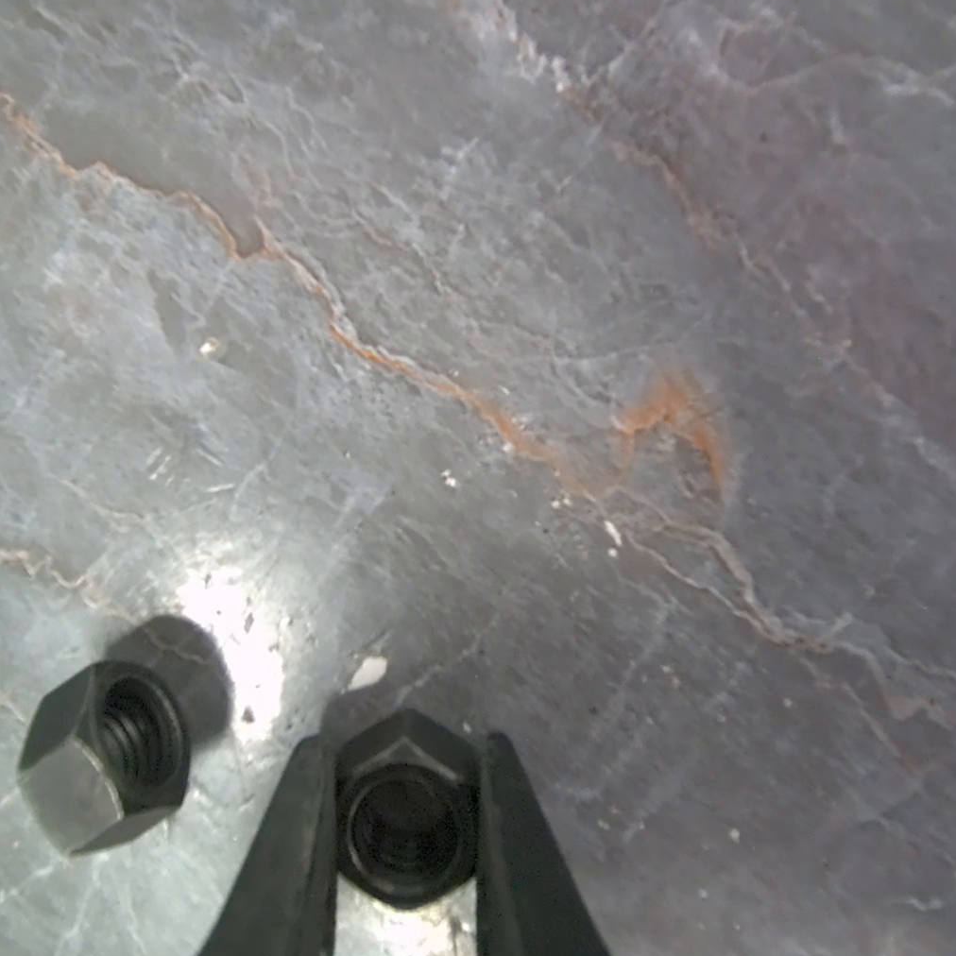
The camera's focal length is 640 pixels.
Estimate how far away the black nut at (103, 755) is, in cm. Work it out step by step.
Actual span ≈ 2.2 cm
Opposite edges: (62, 684), (145, 829)
Span in pixels = √((145 - 62)² + (829 - 684)²) = 167 px
Depth = focal length · actual span / span in pixels = 640 · 2.2 / 167 = 8.4 cm
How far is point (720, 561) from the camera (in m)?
0.095
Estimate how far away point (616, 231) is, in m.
0.094
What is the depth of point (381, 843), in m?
0.088
